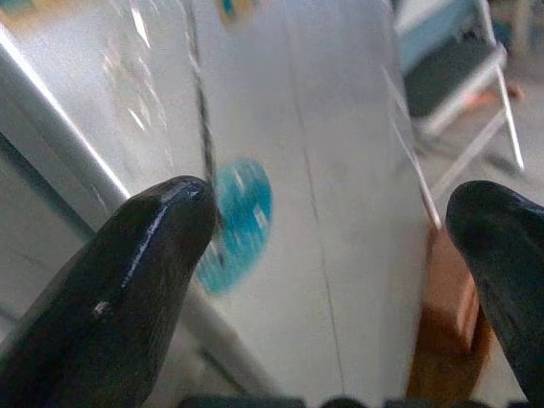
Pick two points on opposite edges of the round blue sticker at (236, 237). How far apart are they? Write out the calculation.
True span ≈ 7.7 cm
Edges: (226, 291), (251, 159)
Span in pixels = √((251 − 226)² + (291 − 159)²) = 134 px
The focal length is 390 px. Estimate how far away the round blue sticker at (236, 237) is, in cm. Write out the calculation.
Depth = focal length × true span ÷ span in pixels = 390 × 7.7 ÷ 134 = 22.4 cm
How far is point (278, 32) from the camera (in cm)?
24.9
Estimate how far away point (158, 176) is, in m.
0.174
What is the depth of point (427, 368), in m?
0.781
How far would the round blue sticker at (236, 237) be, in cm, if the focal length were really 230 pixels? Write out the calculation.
Depth = focal length × true span ÷ span in pixels = 230 × 7.7 ÷ 134 = 13.2 cm
